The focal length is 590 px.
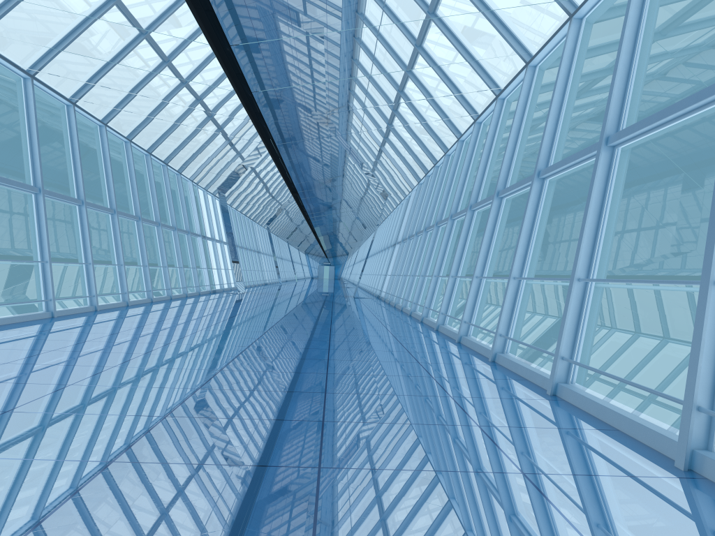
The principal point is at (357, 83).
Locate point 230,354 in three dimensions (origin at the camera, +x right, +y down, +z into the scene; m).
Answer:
(-1.43, 3.06, 6.67)

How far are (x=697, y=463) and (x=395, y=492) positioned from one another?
166 centimetres

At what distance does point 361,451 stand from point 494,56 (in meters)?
7.06

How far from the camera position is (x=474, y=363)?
6.70m

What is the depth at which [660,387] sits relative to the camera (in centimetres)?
3030

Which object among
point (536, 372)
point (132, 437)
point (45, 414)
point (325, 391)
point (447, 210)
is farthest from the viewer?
point (447, 210)

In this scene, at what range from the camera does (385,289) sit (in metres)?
24.1

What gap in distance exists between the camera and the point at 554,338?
24.4m

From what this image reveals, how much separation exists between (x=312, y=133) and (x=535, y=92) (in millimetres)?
22820

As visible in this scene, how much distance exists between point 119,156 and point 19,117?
24.0ft

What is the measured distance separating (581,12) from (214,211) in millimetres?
20568

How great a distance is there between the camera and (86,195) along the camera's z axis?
103 ft

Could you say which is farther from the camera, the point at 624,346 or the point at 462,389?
the point at 624,346

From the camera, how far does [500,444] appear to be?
11.2 feet

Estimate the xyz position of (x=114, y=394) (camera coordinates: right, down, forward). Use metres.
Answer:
(-1.80, 2.31, 4.39)

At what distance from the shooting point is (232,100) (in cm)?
978

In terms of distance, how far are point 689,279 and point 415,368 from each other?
33.7m

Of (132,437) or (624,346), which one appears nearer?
(132,437)

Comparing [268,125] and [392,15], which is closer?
[392,15]

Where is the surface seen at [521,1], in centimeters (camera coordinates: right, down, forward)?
(208, -105, 746)

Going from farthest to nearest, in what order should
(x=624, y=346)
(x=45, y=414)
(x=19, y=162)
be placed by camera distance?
(x=19, y=162), (x=624, y=346), (x=45, y=414)

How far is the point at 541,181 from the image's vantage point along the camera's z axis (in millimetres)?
7566

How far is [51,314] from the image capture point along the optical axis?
414 inches
